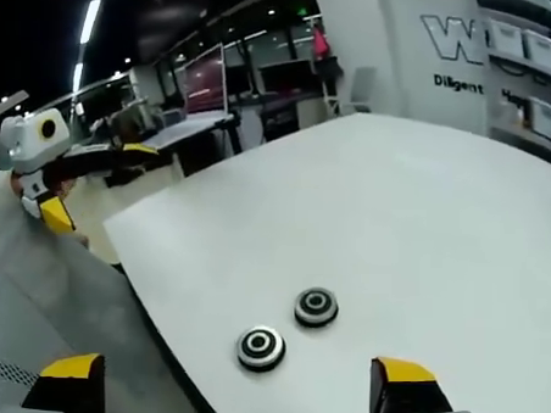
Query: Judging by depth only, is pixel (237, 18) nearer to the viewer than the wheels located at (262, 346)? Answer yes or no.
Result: No.
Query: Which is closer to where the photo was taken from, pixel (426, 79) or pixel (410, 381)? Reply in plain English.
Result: Of pixel (426, 79) and pixel (410, 381), nearest the camera position is pixel (410, 381).
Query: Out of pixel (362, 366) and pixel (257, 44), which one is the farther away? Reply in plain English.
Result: Depth comparison of pixel (362, 366) and pixel (257, 44): the farther is pixel (257, 44).
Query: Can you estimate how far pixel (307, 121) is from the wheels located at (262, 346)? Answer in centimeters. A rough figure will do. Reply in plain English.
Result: The distance separating the wheels located at (262, 346) and pixel (307, 121) is roughly 255 centimetres.
